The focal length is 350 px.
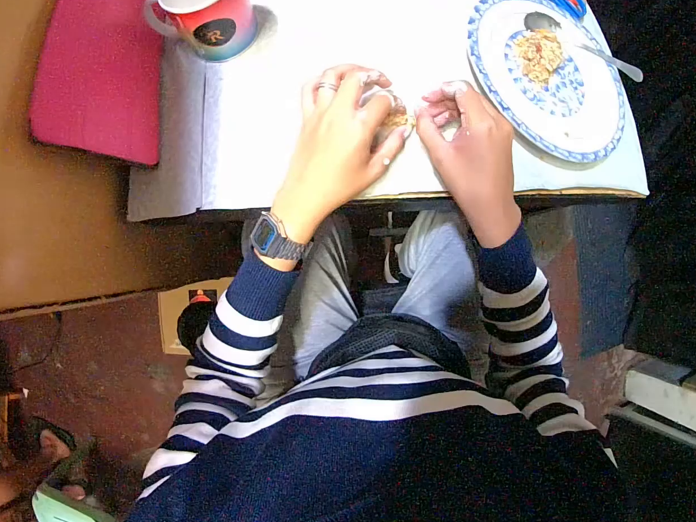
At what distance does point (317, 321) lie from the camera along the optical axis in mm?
446

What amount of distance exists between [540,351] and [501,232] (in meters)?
0.158

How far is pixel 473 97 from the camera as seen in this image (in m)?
0.234

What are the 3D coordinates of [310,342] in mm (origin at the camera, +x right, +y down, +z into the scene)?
(-47, 107, 445)

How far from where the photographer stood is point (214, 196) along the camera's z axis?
30.5 centimetres

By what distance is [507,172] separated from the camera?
25.0 centimetres

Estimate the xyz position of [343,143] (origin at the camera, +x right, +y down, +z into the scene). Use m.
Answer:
(-0.003, -0.090, 0.255)

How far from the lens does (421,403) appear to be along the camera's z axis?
0.258 meters

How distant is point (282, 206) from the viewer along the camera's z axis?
0.923 feet

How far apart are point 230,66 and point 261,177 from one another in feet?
0.434

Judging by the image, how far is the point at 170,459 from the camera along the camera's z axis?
0.219 metres

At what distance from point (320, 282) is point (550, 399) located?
0.996 feet

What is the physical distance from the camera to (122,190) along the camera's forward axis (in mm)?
292

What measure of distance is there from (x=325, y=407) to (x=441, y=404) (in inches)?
3.64

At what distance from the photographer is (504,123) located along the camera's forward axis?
0.234 metres

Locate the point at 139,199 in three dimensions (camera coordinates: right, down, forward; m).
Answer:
(-0.209, -0.061, 0.301)

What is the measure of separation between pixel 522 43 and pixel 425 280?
1.081ft

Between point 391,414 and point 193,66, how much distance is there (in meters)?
0.386
